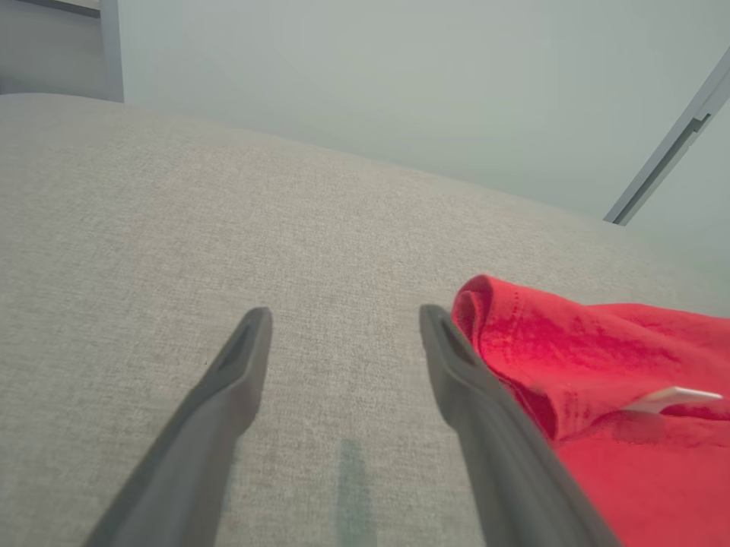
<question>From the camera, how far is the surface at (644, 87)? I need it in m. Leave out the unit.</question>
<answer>0.610</answer>
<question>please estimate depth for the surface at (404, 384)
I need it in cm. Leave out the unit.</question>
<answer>17.0</answer>
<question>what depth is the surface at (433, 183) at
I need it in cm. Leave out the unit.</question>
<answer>36.6</answer>
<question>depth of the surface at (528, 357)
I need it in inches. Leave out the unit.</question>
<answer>7.3</answer>
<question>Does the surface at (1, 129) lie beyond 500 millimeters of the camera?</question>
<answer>No</answer>
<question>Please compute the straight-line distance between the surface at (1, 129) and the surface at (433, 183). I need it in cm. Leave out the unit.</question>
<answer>35.1</answer>
